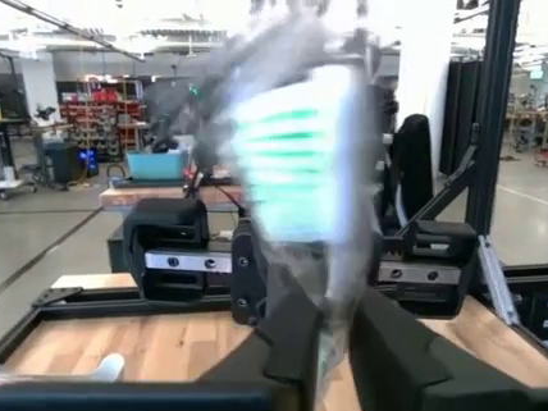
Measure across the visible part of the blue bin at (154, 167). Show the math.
Physical size ≈ 25.7 cm
Opposite edges: (128, 165), (186, 165)
Apparent size = 186 - 128 = 58 px
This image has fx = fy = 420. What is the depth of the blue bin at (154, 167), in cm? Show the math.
Depth = focal length * physical size / apparent size = 420 * 25.7 / 58 = 186.1 cm
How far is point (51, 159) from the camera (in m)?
5.069
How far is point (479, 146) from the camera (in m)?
0.668
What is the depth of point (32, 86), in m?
4.914
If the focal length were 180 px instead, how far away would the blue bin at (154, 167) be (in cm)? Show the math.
Depth = focal length * physical size / apparent size = 180 * 25.7 / 58 = 79.8 cm
